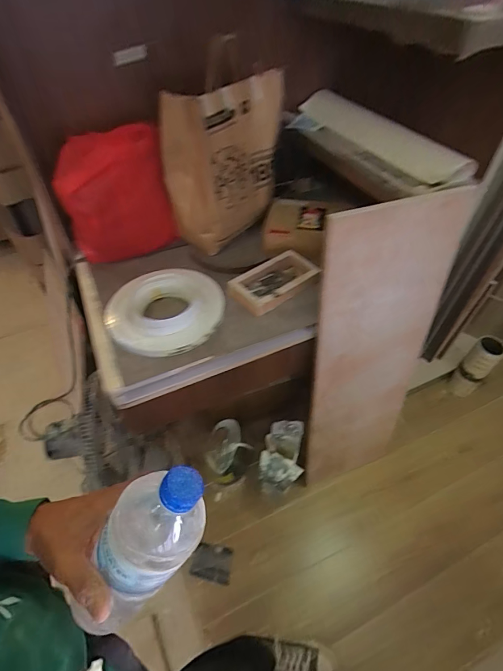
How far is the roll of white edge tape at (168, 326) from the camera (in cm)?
84.5
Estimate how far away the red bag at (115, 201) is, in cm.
90.2
